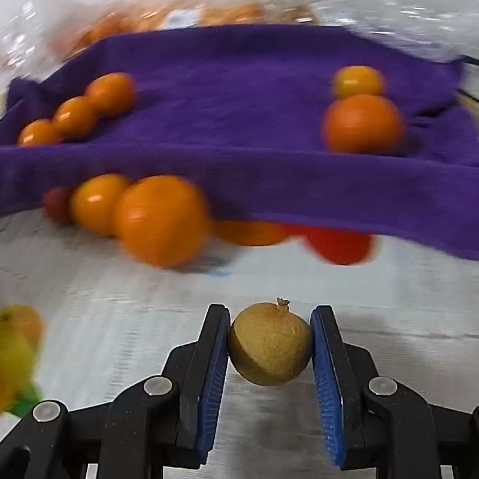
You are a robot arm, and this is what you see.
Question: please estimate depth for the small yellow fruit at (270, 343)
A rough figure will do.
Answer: 10 centimetres

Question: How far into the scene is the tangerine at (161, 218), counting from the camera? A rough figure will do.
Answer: 15 centimetres

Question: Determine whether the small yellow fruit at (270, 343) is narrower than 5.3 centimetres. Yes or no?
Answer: Yes

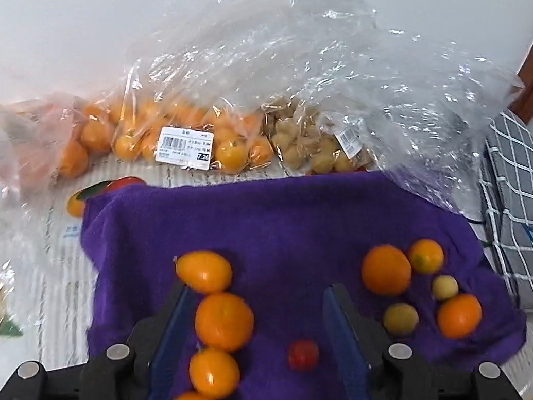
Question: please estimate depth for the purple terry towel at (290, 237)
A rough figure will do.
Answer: 28 centimetres

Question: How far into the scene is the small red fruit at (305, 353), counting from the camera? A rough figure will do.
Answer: 20 centimetres

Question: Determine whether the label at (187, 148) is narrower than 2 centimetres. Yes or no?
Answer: No

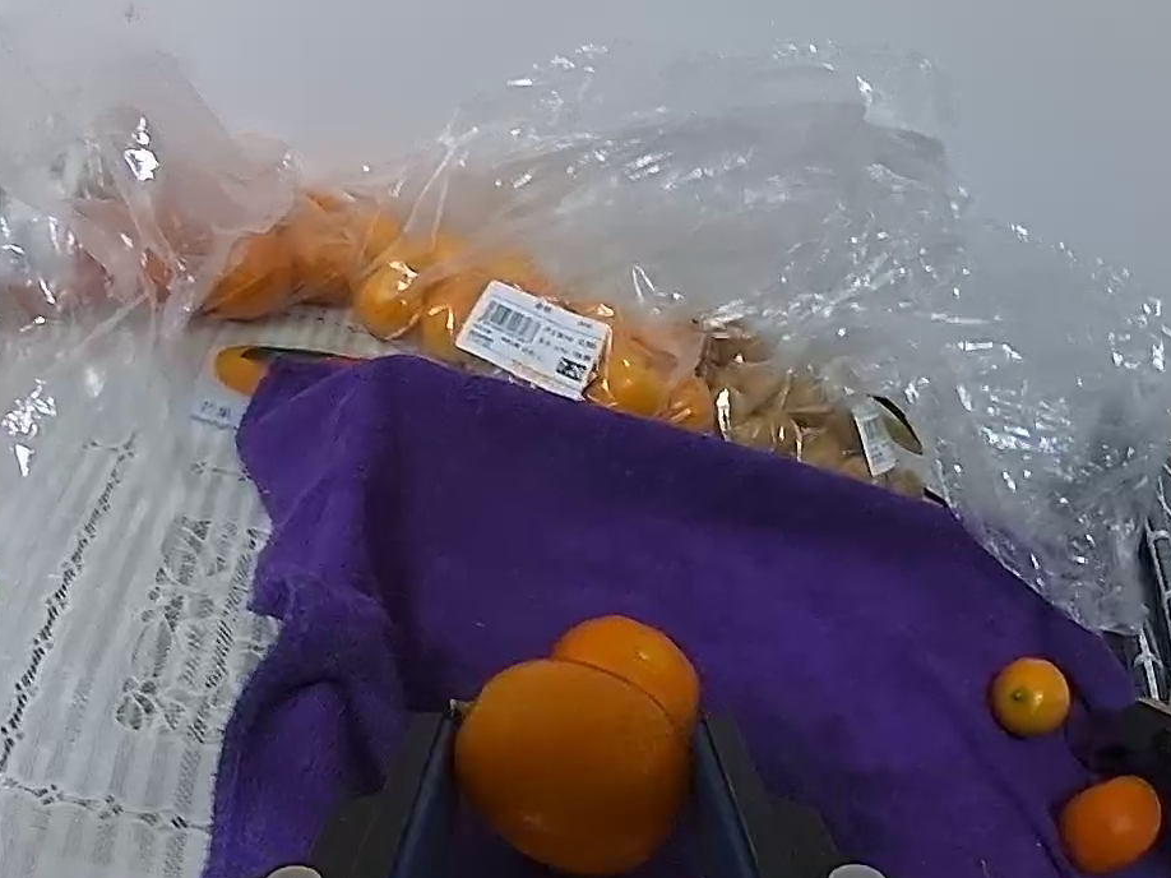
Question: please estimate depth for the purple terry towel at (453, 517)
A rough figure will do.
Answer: 24 centimetres

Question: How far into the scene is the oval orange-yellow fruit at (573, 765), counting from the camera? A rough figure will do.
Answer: 11 centimetres

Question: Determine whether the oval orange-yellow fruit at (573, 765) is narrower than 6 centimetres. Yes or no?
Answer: Yes

